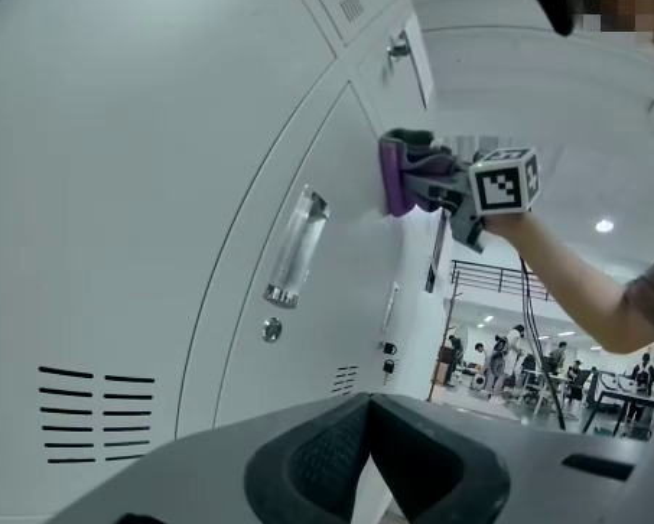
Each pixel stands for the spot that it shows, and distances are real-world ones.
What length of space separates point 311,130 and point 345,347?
0.864ft

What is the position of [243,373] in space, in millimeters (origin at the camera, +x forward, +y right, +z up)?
(158, -69, -86)

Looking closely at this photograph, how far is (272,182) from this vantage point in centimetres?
16.6

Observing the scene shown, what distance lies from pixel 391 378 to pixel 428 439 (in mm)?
550

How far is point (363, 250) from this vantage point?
29.8cm

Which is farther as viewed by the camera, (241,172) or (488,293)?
(488,293)

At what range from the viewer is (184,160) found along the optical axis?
4.48 inches

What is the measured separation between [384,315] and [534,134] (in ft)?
5.43

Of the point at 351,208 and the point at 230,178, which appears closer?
the point at 230,178

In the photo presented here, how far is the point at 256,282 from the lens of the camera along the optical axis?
0.542 feet

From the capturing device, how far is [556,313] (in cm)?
382.3

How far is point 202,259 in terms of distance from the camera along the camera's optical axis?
0.13 metres

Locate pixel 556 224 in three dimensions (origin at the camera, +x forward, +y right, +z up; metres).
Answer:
(3.568, 5.401, 1.133)

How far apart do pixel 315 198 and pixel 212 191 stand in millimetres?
99

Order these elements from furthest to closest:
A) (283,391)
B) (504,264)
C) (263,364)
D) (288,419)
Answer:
(504,264) > (283,391) > (263,364) > (288,419)

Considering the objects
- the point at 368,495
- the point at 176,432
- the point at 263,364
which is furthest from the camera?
the point at 368,495

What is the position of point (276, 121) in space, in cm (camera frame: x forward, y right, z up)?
(15.9, -4.1, 10.9)

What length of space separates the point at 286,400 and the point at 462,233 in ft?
1.09

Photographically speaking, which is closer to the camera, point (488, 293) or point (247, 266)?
point (247, 266)

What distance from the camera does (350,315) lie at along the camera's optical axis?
29.1 cm

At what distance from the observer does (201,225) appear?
0.421ft

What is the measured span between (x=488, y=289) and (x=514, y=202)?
6.35 meters

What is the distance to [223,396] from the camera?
0.468ft
